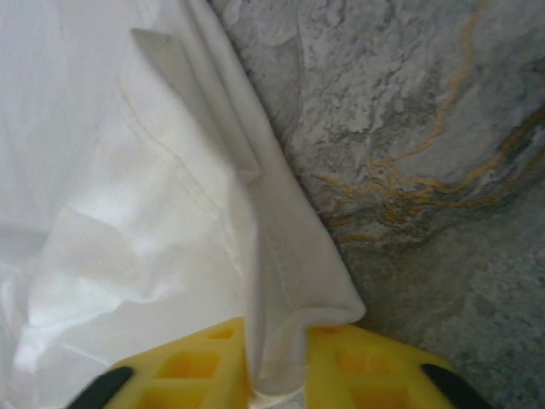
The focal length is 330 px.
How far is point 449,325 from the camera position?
0.073m

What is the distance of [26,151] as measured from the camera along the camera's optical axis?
197mm

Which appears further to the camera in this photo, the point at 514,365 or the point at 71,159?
the point at 71,159

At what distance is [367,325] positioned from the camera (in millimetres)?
86

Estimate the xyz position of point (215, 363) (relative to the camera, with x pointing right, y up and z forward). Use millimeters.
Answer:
(-13, -34, 71)

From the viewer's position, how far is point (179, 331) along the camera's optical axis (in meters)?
0.136

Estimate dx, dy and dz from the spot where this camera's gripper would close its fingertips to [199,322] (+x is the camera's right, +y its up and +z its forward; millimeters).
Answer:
(-29, -10, 33)

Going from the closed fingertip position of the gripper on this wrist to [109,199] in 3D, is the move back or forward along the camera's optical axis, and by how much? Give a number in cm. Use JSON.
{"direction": "forward", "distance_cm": 2.6}

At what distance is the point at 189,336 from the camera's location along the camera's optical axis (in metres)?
0.078

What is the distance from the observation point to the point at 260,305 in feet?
0.263

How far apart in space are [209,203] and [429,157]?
0.057m

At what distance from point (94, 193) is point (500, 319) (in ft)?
0.421

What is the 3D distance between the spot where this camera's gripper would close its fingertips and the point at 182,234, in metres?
0.043

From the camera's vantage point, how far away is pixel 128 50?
85 mm

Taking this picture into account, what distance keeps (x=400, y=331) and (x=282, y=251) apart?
35mm

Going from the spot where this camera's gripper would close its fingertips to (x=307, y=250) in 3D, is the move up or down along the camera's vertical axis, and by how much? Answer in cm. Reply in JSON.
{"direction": "up", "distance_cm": 2.4}

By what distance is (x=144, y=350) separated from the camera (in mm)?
156

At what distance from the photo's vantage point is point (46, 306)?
0.164 meters

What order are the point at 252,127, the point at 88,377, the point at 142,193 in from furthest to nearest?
the point at 88,377
the point at 142,193
the point at 252,127

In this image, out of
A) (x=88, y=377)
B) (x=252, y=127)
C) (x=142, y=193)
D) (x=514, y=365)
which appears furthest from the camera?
(x=88, y=377)

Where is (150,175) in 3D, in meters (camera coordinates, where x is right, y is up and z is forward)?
(-0.038, 0.009, 0.102)

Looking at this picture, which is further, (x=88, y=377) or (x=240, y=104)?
(x=88, y=377)

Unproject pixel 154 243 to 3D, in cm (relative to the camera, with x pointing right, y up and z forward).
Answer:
(-4.2, -1.4, 11.7)

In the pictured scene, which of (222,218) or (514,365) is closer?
(514,365)

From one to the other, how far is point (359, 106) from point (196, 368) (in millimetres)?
68

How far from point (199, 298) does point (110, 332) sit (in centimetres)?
7.9
